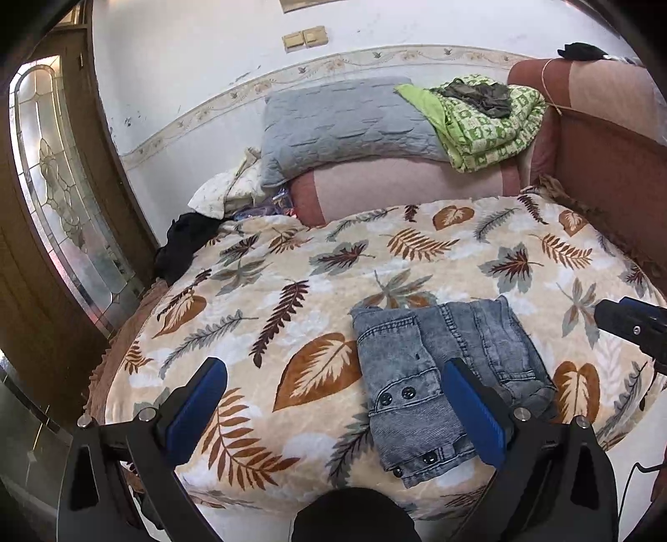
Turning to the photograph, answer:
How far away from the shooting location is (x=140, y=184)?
1.00 m

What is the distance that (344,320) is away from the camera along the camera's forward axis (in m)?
0.43

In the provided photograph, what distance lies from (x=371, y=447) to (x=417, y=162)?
755 millimetres

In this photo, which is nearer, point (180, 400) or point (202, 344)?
point (180, 400)

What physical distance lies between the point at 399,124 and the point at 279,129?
38.9cm

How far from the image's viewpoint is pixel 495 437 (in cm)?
5.9

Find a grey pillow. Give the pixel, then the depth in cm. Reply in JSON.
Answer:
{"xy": [334, 125], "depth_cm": 67.3}

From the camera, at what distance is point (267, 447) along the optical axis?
0.905 feet

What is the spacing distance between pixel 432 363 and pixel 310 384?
0.17 metres

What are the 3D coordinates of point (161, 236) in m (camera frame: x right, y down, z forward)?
(-0.939, -0.277, 1.158)

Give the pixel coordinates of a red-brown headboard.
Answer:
(612, 167)

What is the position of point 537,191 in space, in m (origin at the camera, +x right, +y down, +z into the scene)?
(0.697, -0.323, 0.616)

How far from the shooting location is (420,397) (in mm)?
232

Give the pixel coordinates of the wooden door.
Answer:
[54, 188]

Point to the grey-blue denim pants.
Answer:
(437, 375)

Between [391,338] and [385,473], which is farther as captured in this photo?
[391,338]

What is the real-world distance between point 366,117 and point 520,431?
2.709 feet

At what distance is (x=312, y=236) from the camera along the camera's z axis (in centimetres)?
73.9

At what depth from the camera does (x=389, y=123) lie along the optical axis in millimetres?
638

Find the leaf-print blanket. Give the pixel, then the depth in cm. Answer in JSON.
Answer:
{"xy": [292, 271], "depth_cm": 59.7}

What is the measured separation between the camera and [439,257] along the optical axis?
505 millimetres

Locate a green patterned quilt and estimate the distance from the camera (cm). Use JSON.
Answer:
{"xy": [487, 121], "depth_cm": 51.8}
